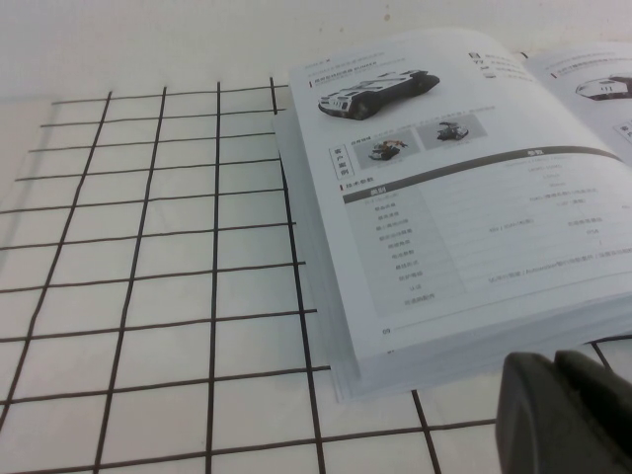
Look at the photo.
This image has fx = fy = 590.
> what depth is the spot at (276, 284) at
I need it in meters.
Roughly 0.358 meters.
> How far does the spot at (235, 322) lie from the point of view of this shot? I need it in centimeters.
Roughly 33.7 centimeters.
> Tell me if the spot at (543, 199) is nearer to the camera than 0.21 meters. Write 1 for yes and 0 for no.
0
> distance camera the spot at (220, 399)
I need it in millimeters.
Roughly 297 millimeters.
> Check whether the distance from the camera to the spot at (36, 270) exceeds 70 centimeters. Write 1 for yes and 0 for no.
0
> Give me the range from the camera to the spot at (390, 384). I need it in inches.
Roughly 11.5 inches.
